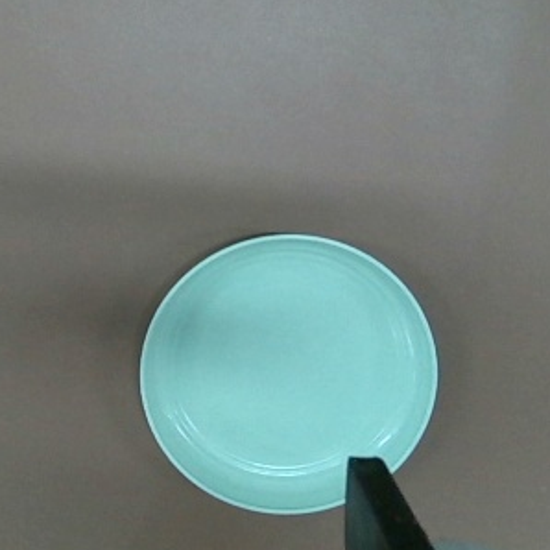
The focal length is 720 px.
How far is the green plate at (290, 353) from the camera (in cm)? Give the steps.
Real size ≈ 19.5 cm
Edge pixels: (141, 373), (436, 373)
Apparent size = 436 - 141 = 295 px
Depth = focal length * real size / apparent size = 720 * 19.5 / 295 = 47.6 cm
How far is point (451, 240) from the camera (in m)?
0.481
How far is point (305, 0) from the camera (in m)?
0.459
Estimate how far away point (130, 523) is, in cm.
52.1
